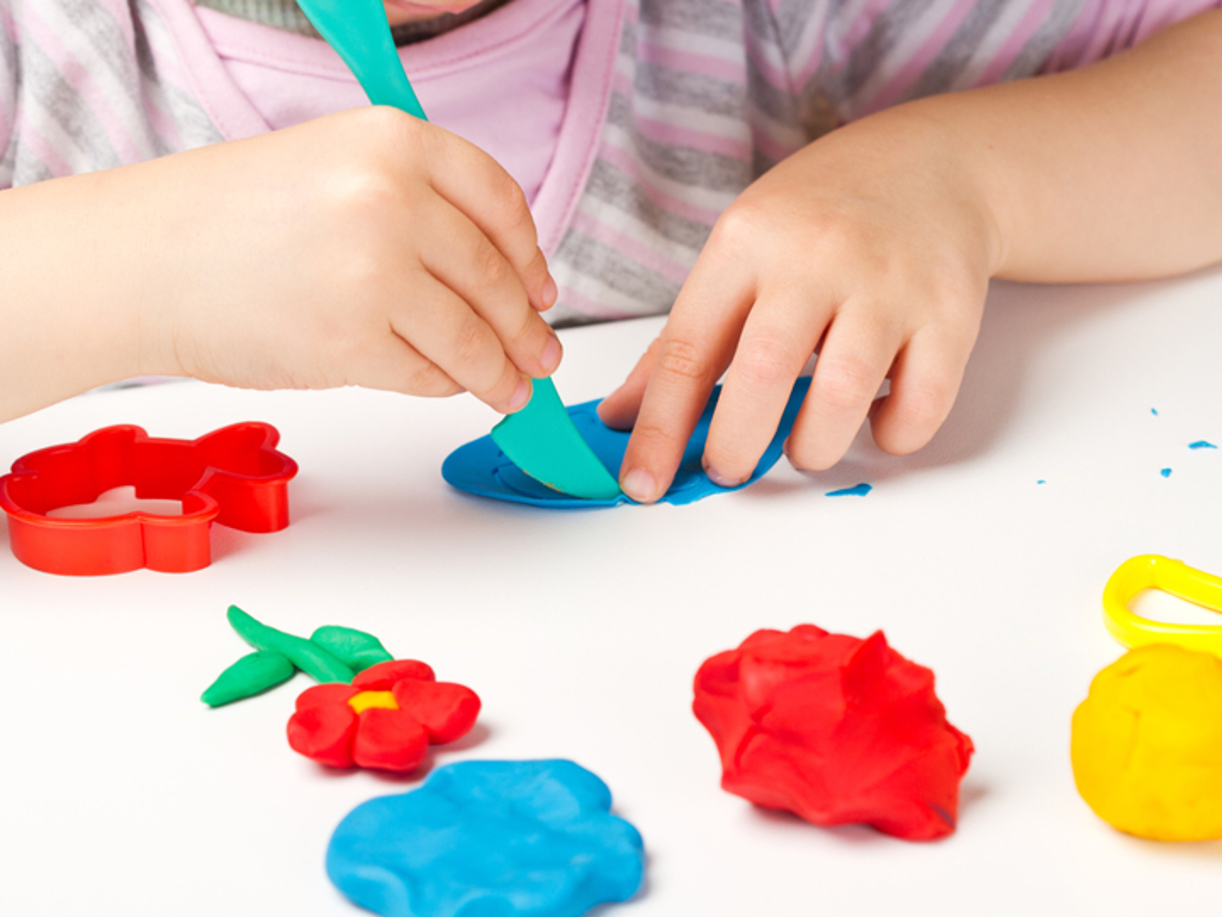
- What's the minimum gripper opening that fits around the plastic dough tool blade @ (554, 447), in cm?
- 1.5 cm
- checking depth order, the plastic dough tool blade @ (554, 447) or the red playdough lump @ (835, 731) nearer the camera?
- the red playdough lump
- How long is the playdough scrap @ (611, 452) from one end to the other, in cm?
- 8.1 cm
